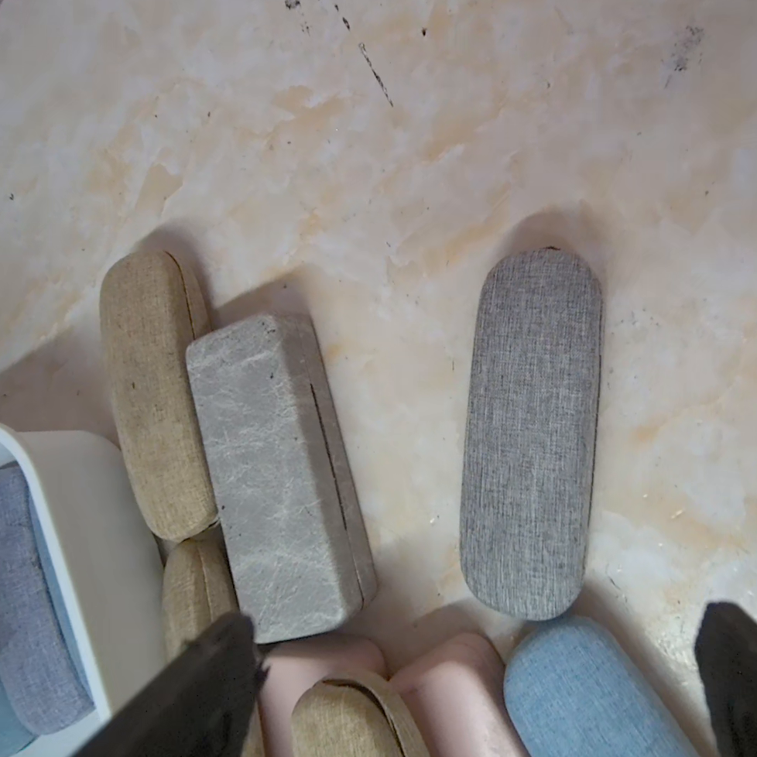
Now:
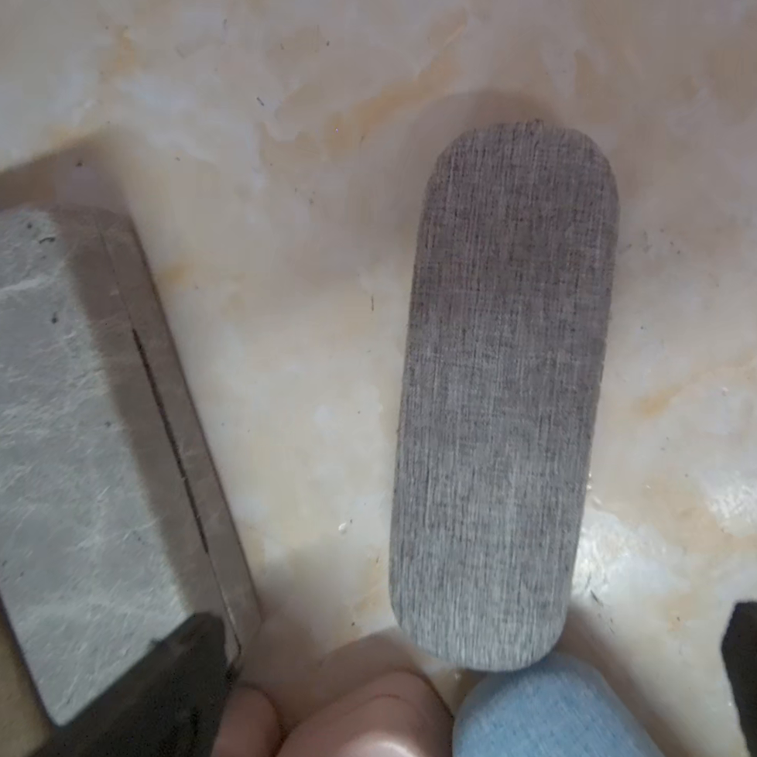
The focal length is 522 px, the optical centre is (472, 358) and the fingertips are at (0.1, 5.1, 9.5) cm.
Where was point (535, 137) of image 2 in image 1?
[543, 259]
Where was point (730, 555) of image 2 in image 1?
[715, 550]
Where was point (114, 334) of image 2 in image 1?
[301, 385]
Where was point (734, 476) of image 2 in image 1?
[713, 487]
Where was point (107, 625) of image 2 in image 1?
[286, 570]
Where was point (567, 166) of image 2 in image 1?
[562, 275]
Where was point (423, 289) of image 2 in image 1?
[478, 352]
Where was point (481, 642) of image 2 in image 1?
[518, 593]
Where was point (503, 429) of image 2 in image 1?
[527, 439]
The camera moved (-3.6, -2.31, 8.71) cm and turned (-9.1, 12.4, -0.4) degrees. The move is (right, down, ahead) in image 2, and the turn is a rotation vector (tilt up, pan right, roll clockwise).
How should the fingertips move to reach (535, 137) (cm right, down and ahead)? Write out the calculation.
In image 1: (543, 259)
Lens distortion: small
Corrected for the turn = (543, 259) rotated by (9.1, -12.4, 0.4) degrees = (431, 170)
Parallax in x = 431 - 535 = -104 px
Pixels from centre = 431 - 472 = -41 px
Depth = (focal length * move right - pixels from centre * move ahead) / parallax = (522 * (-3.6) - (-41) * 8.71) / (-104) = (-1879.2 - (-357.11)) / (-104) = -1522.09 / (-104) = 14.6 cm
Right of the camera ~ 1.8 cm
Down from the camera ~ -5.8 cm
From the fingertips = (right, down, depth) - fingertips = (1.8, -5.8, 14.6) - (0.1, 5.1, 9.5) = (1.7, -10.9, 5.1) cm
Is that point where the fingertips would close? no
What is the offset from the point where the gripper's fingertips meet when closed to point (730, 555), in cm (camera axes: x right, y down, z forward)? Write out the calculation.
In image 1: (715, 550)
Lens distortion: small
Corrected for the turn = (715, 550) rotated by (9.1, -12.4, 0.4) degrees = (580, 451)
Parallax in x = 580 - 730 = -150 px
Pixels from centre = 580 - 472 = 108 px
Depth = (focal length * move right - pixels from centre * move ahead) / parallax = (522 * (-3.6) - 108 * 8.71) / (-150) = (-1879.2 - 940.68) / (-150) = -2819.88 / (-150) = 18.8 cm
Right of the camera ~ 9.3 cm
Down from the camera ~ 6.6 cm
From the fingertips = (right, down, depth) - fingertips = (9.3, 6.6, 18.8) - (0.1, 5.1, 9.5) = (9.2, 1.5, 9.3) cm
Is that point where the fingertips would close? no
